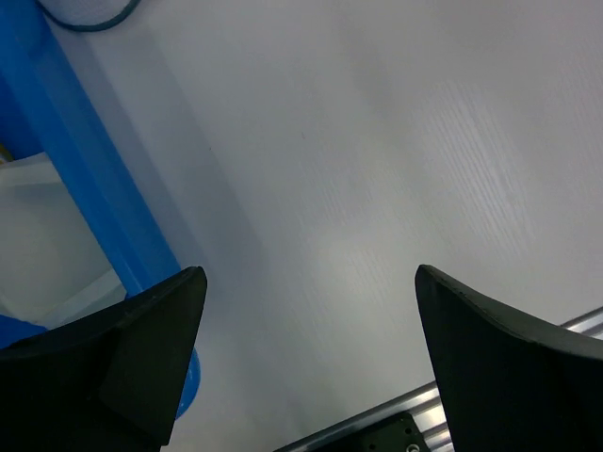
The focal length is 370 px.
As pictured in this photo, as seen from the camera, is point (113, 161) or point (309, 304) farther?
point (309, 304)

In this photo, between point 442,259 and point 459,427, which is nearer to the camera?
point 459,427

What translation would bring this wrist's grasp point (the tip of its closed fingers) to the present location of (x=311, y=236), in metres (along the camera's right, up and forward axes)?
(0.004, 0.010, 0.200)

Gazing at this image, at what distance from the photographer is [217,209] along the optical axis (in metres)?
0.347

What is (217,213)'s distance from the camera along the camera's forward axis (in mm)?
348

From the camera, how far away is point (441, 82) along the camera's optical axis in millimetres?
326

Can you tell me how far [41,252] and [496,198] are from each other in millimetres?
406

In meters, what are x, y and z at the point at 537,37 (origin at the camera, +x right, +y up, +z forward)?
(0.203, 0.166, 0.319)

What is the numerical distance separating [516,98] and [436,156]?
0.087m

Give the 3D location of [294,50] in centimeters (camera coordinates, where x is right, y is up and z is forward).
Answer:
(-1.1, 15.6, 32.4)

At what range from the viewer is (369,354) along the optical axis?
0.366m

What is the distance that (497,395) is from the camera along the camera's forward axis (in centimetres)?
8.3

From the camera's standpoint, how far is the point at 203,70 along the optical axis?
0.328 m

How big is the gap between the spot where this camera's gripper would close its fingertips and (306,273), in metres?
0.207

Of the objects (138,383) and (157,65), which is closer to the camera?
(138,383)

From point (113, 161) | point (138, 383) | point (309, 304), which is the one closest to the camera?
point (138, 383)

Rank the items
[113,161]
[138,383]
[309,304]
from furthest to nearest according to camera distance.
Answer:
[309,304] → [113,161] → [138,383]

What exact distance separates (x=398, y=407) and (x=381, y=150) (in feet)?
0.847

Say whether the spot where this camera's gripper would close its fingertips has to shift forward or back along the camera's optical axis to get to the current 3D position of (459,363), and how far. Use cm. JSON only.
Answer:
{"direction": "back", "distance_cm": 4.4}

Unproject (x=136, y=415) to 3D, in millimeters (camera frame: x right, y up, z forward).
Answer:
(-43, -48, 92)

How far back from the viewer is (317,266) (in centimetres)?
35.4

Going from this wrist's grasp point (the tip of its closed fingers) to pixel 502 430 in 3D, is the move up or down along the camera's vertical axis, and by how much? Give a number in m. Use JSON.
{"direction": "down", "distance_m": 0.027}

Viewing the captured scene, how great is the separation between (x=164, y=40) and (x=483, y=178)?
315 mm

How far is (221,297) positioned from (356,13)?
0.288m

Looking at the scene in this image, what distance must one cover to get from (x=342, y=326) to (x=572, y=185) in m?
0.252

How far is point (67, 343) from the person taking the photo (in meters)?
0.073

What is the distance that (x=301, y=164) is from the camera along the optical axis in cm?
33.9
